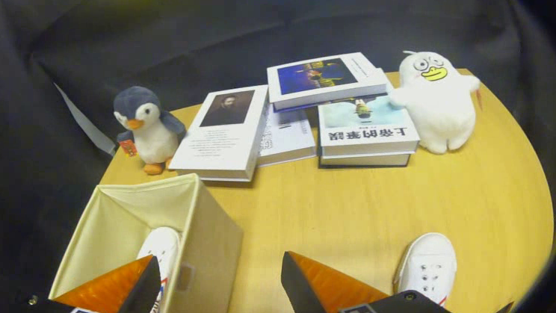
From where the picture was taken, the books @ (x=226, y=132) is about 48.2 centimeters away.
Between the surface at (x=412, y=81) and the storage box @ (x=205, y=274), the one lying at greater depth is the surface at (x=412, y=81).
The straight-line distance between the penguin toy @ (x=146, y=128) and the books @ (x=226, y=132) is 17.7 centimeters.
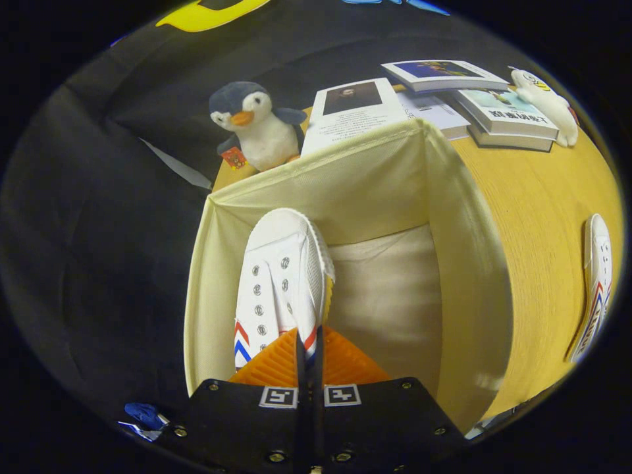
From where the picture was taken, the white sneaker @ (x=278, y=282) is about 14.5 centimeters away.
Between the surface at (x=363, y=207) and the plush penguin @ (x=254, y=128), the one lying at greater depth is the plush penguin @ (x=254, y=128).
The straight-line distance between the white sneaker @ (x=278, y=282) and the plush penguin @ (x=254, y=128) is 30.6 centimeters.
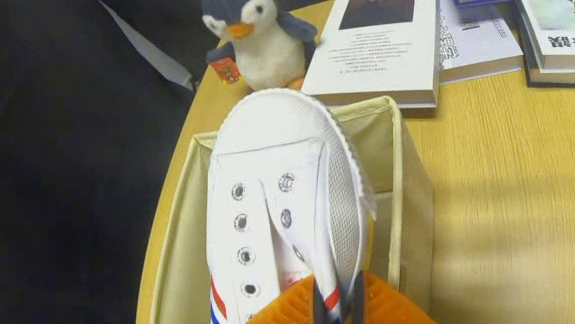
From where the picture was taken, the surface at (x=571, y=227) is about 22.8 centimeters away.
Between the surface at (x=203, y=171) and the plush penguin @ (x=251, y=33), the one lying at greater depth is the plush penguin @ (x=251, y=33).
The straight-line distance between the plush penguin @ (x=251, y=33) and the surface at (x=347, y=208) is 36.0 centimeters.
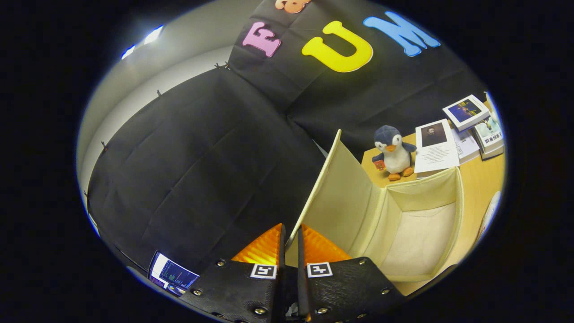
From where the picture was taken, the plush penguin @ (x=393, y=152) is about 42.1 centimeters away.
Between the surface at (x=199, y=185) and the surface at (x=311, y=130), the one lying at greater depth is the surface at (x=311, y=130).
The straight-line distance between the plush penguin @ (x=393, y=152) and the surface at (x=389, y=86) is 41.8 centimeters.
